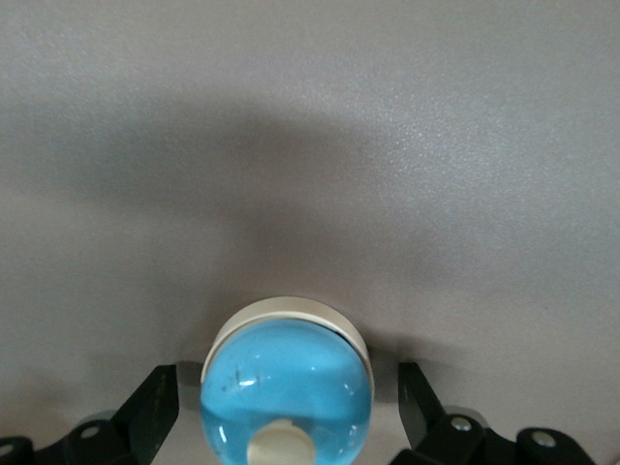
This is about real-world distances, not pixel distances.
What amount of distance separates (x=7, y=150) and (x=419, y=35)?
14.6cm

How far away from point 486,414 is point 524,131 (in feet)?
0.353

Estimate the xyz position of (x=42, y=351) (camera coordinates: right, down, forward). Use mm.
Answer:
(-106, 46, 146)

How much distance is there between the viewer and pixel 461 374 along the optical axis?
14.3 cm

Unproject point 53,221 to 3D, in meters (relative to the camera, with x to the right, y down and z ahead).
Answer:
(-0.094, -0.005, 0.135)

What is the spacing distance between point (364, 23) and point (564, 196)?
0.089 metres

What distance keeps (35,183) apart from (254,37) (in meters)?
0.093

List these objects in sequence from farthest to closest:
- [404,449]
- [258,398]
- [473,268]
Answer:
[473,268]
[258,398]
[404,449]

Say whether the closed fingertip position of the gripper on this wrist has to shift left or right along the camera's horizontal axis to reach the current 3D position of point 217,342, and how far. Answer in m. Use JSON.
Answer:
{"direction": "left", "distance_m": 0.022}

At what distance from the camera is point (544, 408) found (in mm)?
145

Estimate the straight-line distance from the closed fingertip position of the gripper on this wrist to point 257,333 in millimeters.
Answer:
51

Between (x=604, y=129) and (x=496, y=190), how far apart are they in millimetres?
39

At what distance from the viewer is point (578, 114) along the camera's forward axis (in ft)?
0.401

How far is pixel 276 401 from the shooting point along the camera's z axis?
4.40 inches

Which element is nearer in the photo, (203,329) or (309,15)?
(309,15)

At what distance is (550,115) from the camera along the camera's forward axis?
0.122 m

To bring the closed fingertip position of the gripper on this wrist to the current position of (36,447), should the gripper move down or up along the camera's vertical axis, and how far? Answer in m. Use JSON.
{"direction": "down", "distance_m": 0.029}

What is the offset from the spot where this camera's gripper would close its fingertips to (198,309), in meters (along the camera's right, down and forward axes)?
(-0.032, -0.031, -0.023)

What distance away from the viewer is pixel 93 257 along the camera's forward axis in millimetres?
137

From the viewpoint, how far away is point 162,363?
0.146m

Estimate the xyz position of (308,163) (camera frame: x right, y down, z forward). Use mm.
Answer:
(-1, -24, 128)

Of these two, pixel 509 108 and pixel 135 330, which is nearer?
pixel 509 108

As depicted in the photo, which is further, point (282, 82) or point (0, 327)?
point (0, 327)

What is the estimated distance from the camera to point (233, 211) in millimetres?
132

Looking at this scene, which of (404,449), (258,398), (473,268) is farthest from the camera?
(473,268)

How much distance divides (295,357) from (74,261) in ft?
0.297

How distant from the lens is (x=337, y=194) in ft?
0.427
